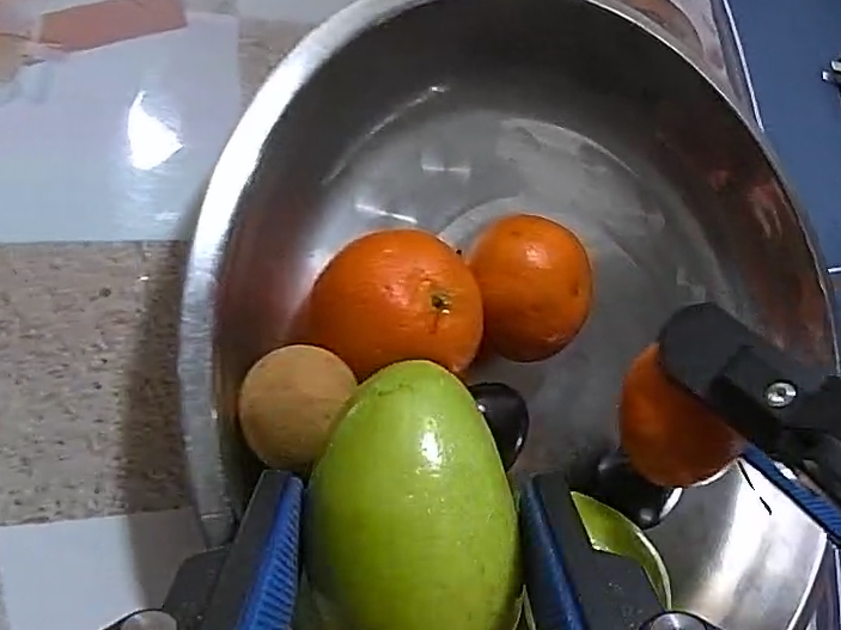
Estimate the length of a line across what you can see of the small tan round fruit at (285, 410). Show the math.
Real size ≈ 2.5 cm
Opposite edges: (258, 459), (320, 348)
Apparent size = √((320 − 258)² + (459 − 348)²) = 127 px
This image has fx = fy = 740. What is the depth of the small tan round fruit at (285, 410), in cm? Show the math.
Depth = focal length × real size ÷ apparent size = 740 × 2.5 ÷ 127 = 14.6 cm
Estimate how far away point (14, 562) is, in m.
0.131
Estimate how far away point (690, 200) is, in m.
0.248
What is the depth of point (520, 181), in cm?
21.8
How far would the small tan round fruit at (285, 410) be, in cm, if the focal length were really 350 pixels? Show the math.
Depth = focal length × real size ÷ apparent size = 350 × 2.5 ÷ 127 = 6.9 cm
